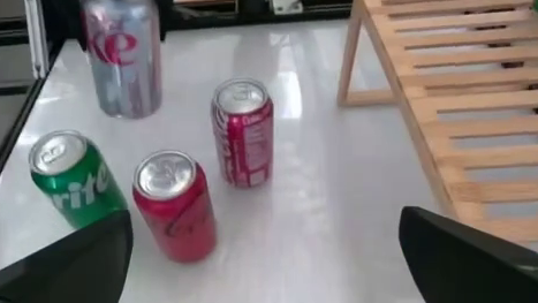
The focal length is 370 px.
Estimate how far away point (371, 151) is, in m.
0.476
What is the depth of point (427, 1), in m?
0.373
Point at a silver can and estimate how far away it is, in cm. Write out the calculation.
Position in the image: (121, 45)
Edge pixels: (89, 51), (158, 41)
Span in pixels = √((158 - 89)² + (51 - 41)²) = 70 px
Physical span ≈ 6.0 cm
Depth = focal length × physical span / span in pixels = 370 × 6.0 / 70 = 31.7 cm
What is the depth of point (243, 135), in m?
0.377
